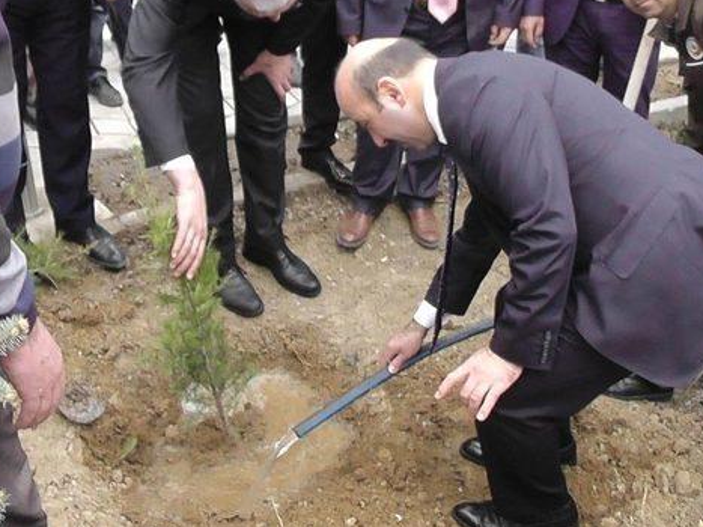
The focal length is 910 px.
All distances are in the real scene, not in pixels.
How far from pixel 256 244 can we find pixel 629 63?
1.96 m

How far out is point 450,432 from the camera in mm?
3431

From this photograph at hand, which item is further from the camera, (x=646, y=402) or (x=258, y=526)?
(x=646, y=402)

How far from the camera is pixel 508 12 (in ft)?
14.0

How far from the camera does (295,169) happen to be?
16.2ft

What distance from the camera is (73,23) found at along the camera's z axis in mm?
3614

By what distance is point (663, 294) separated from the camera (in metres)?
2.45

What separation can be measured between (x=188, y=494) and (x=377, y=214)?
1.87 metres

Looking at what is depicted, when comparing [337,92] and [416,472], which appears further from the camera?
[416,472]

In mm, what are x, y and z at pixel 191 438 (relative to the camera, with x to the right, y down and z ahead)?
(-588, 647, 3363)

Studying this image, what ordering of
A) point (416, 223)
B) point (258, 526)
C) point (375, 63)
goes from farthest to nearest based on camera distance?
point (416, 223) > point (258, 526) > point (375, 63)

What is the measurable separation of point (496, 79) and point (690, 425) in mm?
1821

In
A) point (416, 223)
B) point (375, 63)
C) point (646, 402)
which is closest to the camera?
point (375, 63)

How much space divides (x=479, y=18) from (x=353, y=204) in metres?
1.08

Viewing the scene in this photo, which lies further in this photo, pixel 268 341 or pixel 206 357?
pixel 268 341

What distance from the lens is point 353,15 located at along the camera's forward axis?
4112mm

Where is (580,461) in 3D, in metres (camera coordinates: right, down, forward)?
(0.83, 0.72, 3.29)

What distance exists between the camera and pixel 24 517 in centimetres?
200

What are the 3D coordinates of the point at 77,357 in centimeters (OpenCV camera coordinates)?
(-107, 37, 357)

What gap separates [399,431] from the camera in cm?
343

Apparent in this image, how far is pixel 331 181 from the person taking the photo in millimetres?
4833

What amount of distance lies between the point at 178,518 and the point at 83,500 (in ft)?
1.03

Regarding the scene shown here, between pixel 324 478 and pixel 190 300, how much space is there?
83cm
